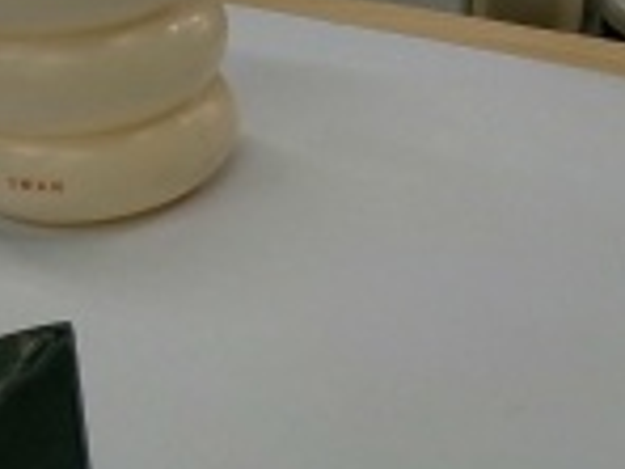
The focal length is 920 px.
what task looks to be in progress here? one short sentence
It's not clear from this frame, but it may be some kind of tabletop manipulation.
Depth estimate for the spot at pixel 555,238, please. Use centimeters.
29.3 centimeters.
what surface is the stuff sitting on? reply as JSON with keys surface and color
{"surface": "tabletop", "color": "white"}
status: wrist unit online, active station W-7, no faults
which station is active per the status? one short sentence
The active station is W-7.
Between the spot at pixel 576,365 and the spot at pixel 369,14, which is nearer the lens?
The spot at pixel 576,365.
Guess how far the spot at 65,35 is from the lens. Use centimeters.
28.5 centimeters.
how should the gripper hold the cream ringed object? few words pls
gently, around its rounded side
So how far away from us is the spot at pixel 580,365 in this picture, in centimeters?
23.9 centimeters.
